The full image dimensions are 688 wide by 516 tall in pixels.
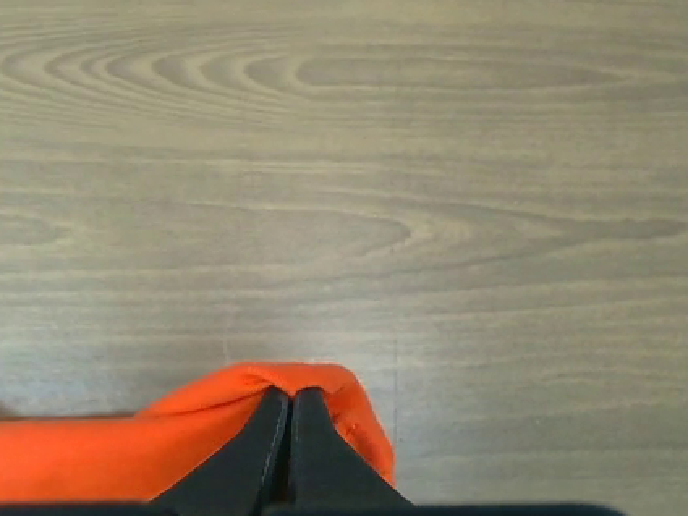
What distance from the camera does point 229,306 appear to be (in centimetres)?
27.3

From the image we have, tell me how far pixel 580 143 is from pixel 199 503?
283mm

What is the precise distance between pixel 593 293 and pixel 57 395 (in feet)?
0.79

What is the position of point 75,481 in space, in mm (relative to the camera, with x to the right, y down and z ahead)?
(-104, 86, 236)

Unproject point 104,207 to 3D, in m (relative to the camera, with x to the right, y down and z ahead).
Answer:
(-0.103, -0.022, 0.274)

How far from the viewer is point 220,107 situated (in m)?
0.29

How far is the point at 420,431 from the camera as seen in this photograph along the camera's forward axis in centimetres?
27.4

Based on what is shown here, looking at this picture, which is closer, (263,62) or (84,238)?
(84,238)

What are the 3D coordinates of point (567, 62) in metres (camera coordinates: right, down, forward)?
(0.108, -0.094, 0.322)

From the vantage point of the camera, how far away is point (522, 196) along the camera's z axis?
0.996 ft

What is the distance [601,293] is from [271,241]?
15.4cm

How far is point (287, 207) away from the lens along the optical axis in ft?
0.94

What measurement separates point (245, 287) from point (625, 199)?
18.4 centimetres

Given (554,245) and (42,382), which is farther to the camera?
(554,245)

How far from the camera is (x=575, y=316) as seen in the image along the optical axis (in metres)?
0.29

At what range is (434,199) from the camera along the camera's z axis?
0.30m

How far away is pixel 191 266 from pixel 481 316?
130 mm

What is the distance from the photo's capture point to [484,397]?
0.923ft

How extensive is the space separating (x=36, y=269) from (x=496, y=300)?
0.658ft

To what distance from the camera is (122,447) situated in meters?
0.24

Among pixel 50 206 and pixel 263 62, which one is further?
pixel 263 62

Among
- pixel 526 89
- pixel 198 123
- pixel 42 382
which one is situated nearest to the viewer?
pixel 42 382

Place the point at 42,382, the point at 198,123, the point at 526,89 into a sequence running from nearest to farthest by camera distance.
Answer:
the point at 42,382
the point at 198,123
the point at 526,89
